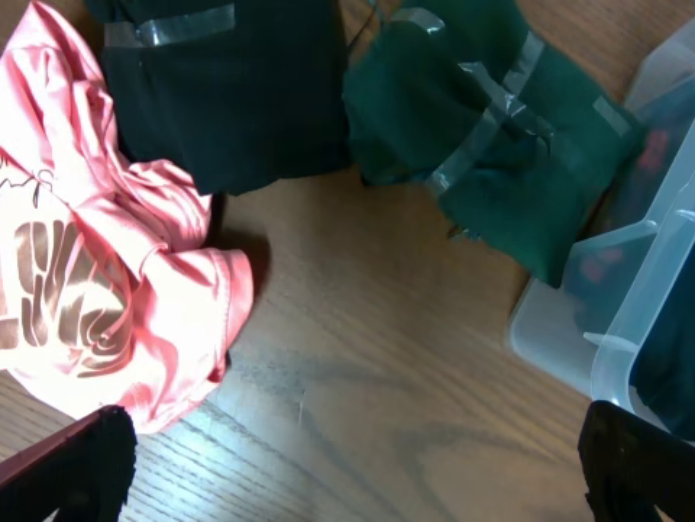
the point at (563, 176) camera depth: 10.3 in
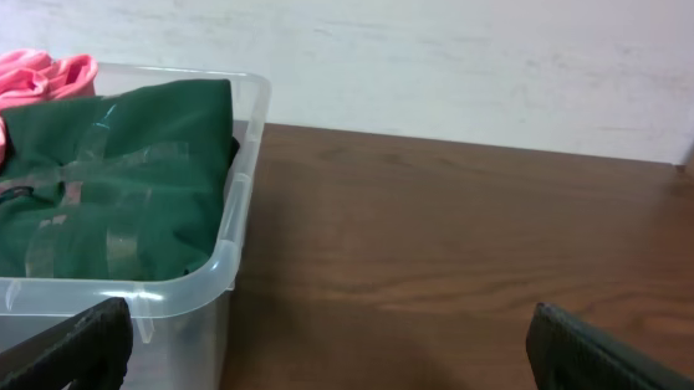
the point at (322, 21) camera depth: 20.7 in
